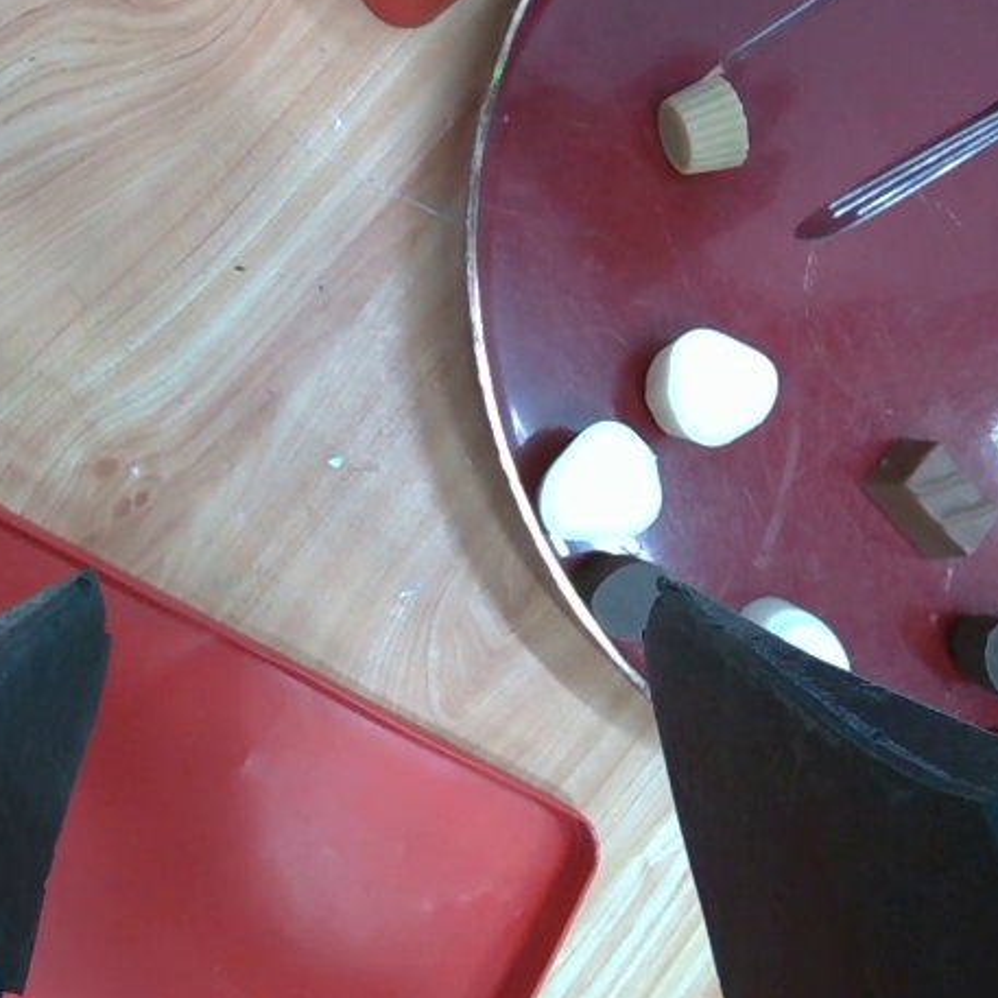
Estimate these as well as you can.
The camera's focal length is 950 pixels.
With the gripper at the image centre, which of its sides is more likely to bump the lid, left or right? Left
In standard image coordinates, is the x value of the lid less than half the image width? Yes
